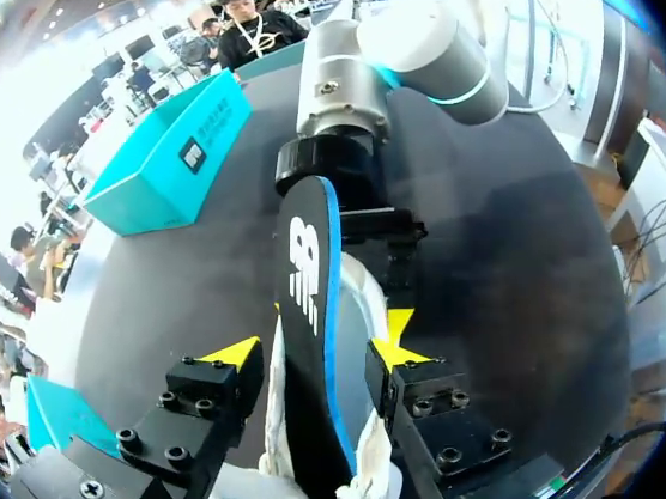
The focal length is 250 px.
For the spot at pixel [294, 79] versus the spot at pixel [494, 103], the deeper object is the spot at pixel [294, 79].
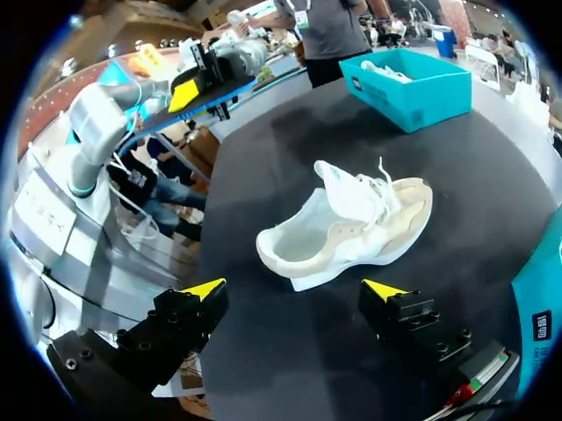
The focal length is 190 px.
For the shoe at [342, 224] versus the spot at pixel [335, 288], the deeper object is the spot at pixel [335, 288].
